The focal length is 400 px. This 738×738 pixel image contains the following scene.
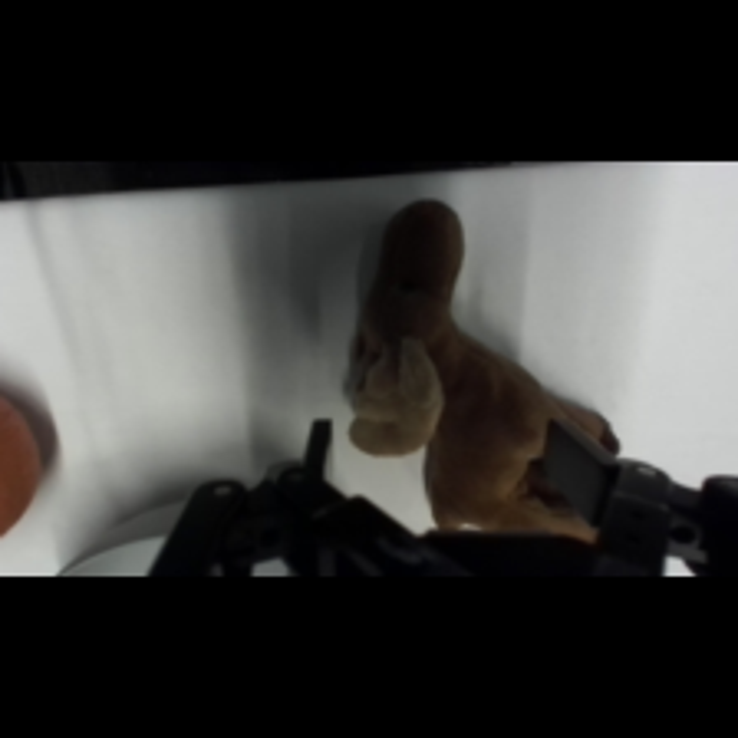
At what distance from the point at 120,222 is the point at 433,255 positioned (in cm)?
14.7

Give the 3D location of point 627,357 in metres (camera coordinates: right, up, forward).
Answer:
(0.159, 0.010, 0.246)

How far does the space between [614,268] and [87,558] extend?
1.005ft

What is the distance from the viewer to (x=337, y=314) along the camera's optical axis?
0.213 meters

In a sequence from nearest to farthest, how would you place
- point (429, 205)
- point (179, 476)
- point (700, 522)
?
point (700, 522) → point (429, 205) → point (179, 476)

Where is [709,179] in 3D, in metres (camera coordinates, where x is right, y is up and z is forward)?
(0.191, 0.110, 0.224)

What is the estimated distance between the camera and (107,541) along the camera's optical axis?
0.183 m

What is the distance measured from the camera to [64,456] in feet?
0.694

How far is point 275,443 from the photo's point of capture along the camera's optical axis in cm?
22.7

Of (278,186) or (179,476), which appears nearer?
(278,186)

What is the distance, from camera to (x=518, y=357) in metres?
0.235

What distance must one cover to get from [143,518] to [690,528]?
215mm

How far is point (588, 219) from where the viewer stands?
8.66 inches

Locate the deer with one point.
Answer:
(443, 370)

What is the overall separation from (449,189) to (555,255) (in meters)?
0.071

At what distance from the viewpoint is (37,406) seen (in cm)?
20.3

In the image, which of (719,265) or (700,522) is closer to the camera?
(700,522)

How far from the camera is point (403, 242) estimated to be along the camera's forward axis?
180 millimetres
